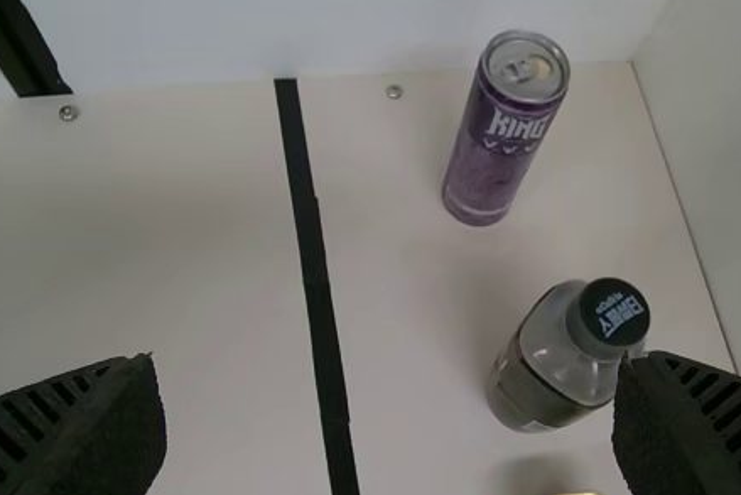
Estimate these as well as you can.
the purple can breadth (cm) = 5.3
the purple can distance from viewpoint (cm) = 40.9
